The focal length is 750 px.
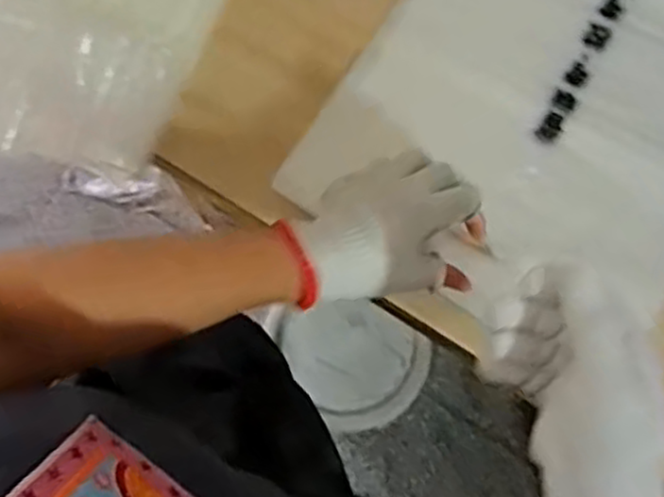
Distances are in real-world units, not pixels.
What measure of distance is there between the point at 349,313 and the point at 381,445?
0.303 m

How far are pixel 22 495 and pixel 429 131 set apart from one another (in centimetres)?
41.4

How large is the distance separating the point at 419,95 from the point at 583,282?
265mm

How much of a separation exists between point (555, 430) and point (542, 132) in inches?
10.92

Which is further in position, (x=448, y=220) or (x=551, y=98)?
(x=551, y=98)

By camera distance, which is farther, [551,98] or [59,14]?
[551,98]

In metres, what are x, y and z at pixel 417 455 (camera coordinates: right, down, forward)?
(0.148, 0.356, 1.342)

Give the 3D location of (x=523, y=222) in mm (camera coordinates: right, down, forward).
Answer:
(146, -21, 578)

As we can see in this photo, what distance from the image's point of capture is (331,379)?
3.795 ft

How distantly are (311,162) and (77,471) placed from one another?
1.077 ft

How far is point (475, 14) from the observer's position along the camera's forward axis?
2.046ft

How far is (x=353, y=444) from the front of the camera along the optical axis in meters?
1.343

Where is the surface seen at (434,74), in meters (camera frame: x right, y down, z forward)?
(0.084, -0.143, 0.610)

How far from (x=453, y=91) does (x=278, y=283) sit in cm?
24.0

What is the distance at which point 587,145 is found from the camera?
0.590 metres

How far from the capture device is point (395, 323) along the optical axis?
1.159 metres

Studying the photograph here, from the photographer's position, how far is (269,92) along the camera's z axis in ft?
2.013

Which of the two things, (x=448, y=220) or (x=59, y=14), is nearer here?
(x=59, y=14)

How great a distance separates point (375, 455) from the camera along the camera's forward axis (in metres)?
1.338

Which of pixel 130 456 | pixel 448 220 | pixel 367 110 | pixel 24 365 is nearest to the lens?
pixel 130 456

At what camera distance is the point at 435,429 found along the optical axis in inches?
53.67

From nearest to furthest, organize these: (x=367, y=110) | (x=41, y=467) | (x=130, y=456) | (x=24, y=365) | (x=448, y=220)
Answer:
(x=41, y=467) → (x=130, y=456) → (x=24, y=365) → (x=448, y=220) → (x=367, y=110)

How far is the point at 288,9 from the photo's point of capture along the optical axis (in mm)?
637
